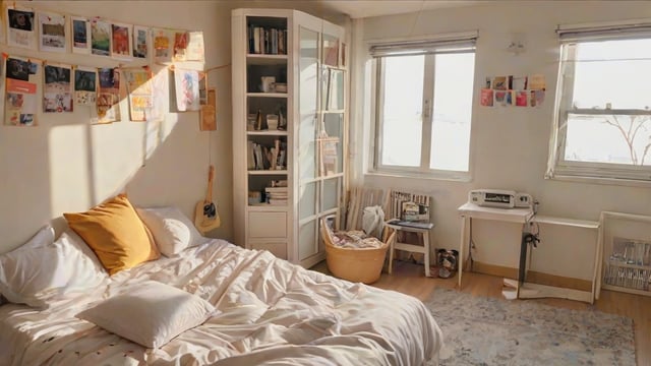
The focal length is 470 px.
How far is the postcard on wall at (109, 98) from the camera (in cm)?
288.5
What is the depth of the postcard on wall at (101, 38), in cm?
280.9
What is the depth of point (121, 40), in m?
2.924
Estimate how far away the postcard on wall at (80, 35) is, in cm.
269.9
